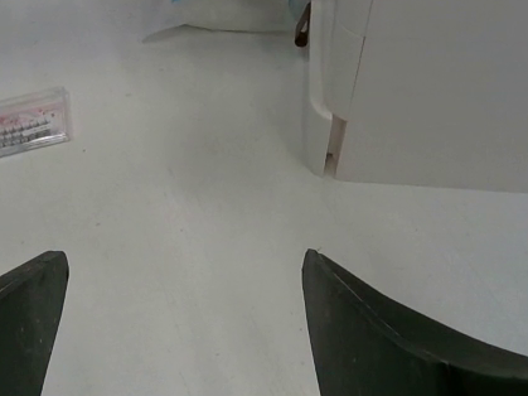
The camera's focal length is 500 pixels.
hand left of the drawer box @ x=456, y=39?
Options: Yes | No
Answer: Yes
Does 3 in of forward motion overshoot the drawer box @ x=456, y=39, in terms of where the gripper's fingertips end up?
Options: Yes | No
Answer: No
